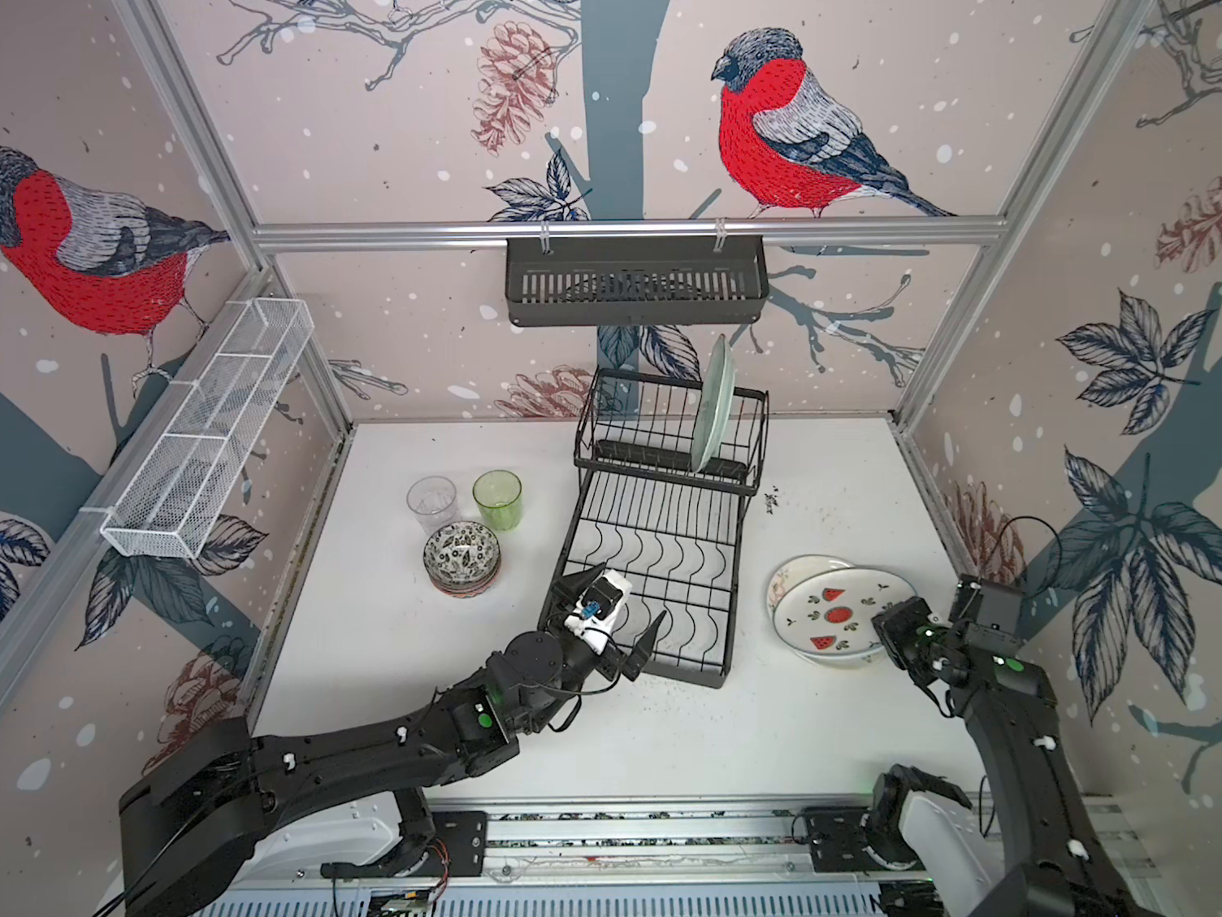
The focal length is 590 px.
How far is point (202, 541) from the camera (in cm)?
68.1
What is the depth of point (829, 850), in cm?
73.7
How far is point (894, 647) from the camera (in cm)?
75.2
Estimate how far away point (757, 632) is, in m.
0.931
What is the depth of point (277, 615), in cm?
101.5
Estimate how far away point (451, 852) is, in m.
0.736
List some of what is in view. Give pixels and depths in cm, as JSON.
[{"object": "pink floral bowl", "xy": [457, 552], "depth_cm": 97.4}, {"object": "clear plastic cup", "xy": [435, 501], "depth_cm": 106.7}, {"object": "green glass tumbler", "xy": [500, 505], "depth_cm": 99.0}, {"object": "aluminium base rail", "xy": [480, 867], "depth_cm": 72.9}]
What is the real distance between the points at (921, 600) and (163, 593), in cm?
98.2
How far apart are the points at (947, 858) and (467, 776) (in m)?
0.458
